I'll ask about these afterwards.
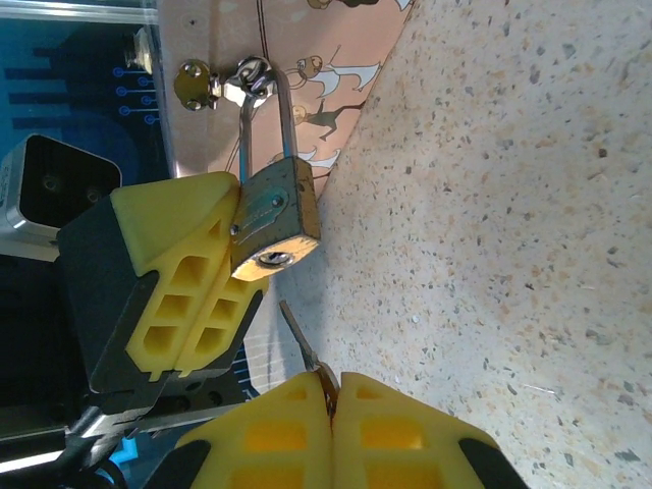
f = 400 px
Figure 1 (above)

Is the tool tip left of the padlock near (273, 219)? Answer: Nope
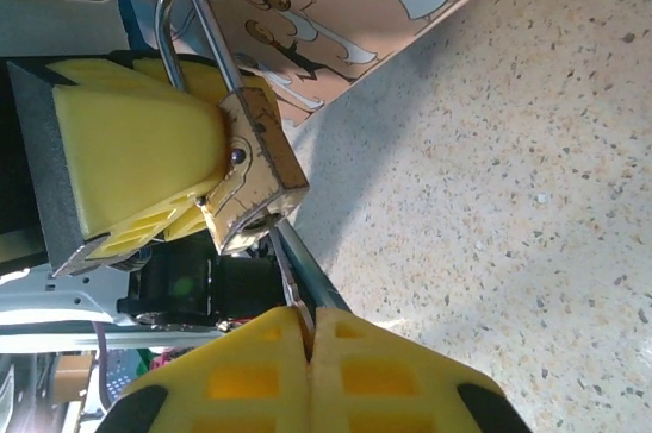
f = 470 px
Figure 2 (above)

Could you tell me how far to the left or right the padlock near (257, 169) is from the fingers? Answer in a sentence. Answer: To be in line with the padlock near (257, 169), the fingertips should slide 11 mm to the left.
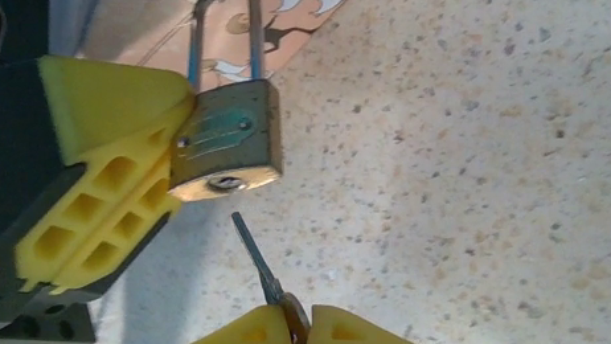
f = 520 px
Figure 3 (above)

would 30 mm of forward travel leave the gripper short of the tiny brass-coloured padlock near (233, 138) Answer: Yep
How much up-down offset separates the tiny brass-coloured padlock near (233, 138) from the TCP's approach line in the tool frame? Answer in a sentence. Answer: In the gripper frame, the tiny brass-coloured padlock near (233, 138)'s up/down displacement from the approach line is 17 mm up.
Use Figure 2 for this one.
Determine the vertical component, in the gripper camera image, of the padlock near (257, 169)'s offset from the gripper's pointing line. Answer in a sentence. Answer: To line the gripper up with the padlock near (257, 169) in its own frame, it must move 30 mm up.
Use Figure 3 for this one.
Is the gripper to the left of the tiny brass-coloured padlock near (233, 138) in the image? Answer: Nope
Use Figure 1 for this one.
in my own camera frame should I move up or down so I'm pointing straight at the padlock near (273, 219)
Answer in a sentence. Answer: For pointing at the padlock near (273, 219), the required shift in the wrist image is up.
